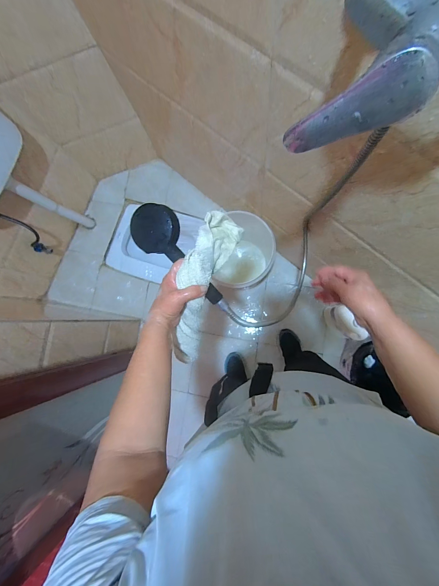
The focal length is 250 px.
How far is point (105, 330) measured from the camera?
995 mm

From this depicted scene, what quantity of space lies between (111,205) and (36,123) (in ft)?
1.539

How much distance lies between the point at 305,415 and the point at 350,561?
101 mm

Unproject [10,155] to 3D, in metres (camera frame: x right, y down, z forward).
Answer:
(-0.703, -0.461, 0.855)

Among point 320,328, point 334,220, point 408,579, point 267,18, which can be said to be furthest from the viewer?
point 320,328

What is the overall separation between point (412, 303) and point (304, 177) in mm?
467

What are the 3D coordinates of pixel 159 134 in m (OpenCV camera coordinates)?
(-0.262, -0.688, 1.103)

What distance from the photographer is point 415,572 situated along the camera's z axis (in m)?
0.134

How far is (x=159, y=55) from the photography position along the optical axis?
1.965 ft

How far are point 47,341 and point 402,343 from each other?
2.728 ft

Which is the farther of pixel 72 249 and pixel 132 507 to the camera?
pixel 72 249

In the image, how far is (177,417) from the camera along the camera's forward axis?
3.845 feet

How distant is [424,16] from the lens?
0.184m

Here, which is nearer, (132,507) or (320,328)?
(132,507)

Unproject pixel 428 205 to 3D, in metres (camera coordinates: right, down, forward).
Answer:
(0.343, -0.143, 0.418)

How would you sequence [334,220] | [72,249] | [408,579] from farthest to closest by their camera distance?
[72,249] > [334,220] > [408,579]

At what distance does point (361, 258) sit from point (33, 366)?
37.29 inches

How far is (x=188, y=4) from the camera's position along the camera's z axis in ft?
1.383

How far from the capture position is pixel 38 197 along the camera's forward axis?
1.017 metres

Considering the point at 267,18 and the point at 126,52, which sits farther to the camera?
the point at 126,52

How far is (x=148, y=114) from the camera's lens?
3.261ft

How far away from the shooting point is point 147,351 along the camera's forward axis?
38.4 centimetres

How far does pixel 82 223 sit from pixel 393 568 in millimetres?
1535
